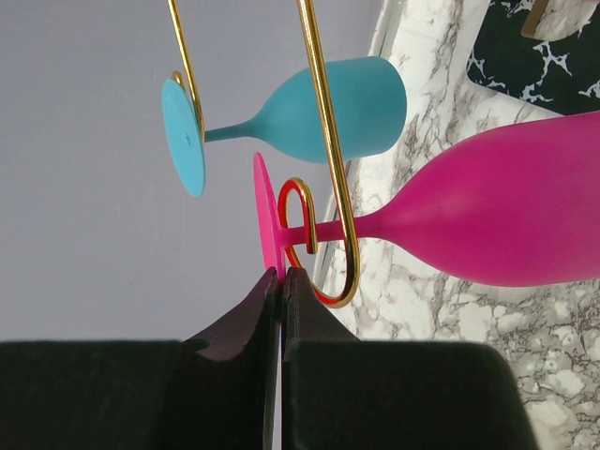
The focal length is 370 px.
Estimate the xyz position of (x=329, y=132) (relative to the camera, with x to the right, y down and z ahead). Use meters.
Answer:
(0.008, -0.029, 0.111)

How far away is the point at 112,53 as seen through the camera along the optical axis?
1.123 ft

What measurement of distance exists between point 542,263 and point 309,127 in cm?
17.1

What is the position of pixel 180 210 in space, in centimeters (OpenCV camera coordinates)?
(-16.2, -2.6, 48.3)

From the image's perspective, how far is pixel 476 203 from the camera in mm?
141

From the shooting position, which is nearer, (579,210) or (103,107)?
(579,210)

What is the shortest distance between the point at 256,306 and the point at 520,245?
10.6cm

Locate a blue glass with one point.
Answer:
[368,105]

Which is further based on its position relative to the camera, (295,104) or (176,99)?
(295,104)

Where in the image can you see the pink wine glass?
(506, 220)

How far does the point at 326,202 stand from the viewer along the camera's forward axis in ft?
2.016

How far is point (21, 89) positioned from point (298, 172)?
334mm

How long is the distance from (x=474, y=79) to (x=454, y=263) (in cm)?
25.9

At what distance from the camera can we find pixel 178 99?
22.3 cm

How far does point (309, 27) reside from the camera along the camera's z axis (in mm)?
105

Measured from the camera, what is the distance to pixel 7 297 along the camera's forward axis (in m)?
0.428

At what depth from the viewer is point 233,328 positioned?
8.5cm

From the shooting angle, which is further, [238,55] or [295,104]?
[238,55]

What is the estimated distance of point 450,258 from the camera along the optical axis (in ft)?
0.497
